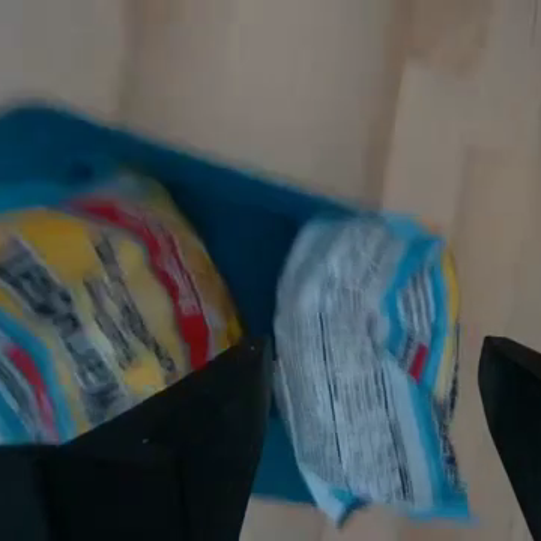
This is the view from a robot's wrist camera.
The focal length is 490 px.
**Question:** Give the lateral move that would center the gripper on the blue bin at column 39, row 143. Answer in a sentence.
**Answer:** It comes to 0.146 m left.

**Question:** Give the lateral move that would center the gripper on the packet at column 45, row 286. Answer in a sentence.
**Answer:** It comes to 0.105 m left.

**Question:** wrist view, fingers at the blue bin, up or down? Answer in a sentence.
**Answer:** That's a move up.

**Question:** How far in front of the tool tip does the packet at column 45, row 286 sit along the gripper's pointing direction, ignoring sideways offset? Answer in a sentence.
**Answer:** It's 0.048 m.

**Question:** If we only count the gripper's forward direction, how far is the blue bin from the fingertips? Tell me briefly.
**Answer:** Around 0.129 m forward.

